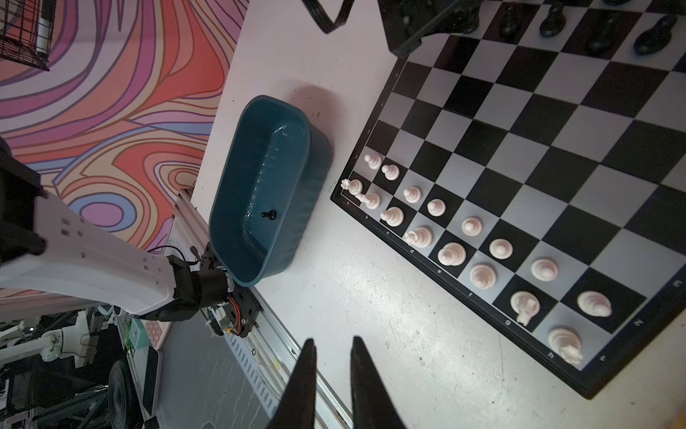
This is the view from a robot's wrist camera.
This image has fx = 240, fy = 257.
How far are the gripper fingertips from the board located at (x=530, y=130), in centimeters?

23.2 cm

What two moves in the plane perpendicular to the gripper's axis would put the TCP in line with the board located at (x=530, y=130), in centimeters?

17.1 cm right and 5.5 cm up

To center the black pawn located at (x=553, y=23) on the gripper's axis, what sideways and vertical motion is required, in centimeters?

18.1 cm right and 12.8 cm up

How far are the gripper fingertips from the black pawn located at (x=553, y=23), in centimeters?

28.0 cm

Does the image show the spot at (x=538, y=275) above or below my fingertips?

above

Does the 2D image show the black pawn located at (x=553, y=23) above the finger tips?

yes

